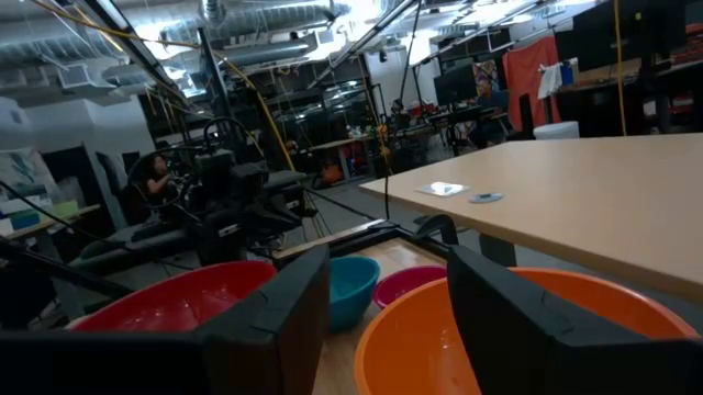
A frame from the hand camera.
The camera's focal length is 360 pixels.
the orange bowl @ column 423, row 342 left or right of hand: right
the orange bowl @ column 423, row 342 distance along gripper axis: 17.6 centimeters
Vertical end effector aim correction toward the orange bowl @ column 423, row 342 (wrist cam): down
